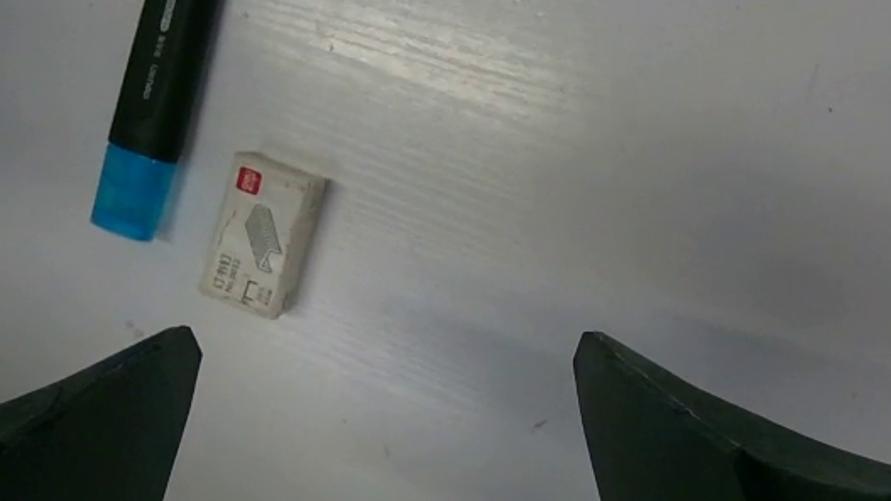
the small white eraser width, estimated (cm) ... 3.3
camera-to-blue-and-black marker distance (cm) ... 23.6
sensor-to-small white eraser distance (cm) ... 22.9
